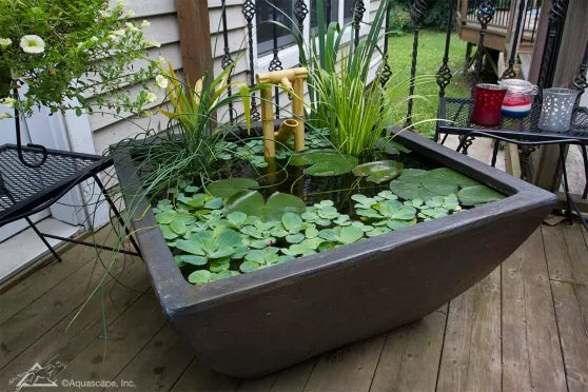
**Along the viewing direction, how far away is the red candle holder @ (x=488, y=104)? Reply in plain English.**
About 1.72 m from the camera.

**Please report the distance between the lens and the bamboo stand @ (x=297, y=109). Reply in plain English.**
1.68 m from the camera.

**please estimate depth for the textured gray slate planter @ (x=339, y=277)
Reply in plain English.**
Its depth is about 1.21 m.

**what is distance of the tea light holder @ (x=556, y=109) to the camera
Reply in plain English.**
1.68 m, roughly.

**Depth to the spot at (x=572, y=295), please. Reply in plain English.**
The depth is 1.77 m.

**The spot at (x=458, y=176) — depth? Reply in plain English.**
1.56 m, roughly.

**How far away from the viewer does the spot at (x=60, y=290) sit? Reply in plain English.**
The spot at (x=60, y=290) sits about 1.81 m away.

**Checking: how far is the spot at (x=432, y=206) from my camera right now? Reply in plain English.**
About 1.46 m.

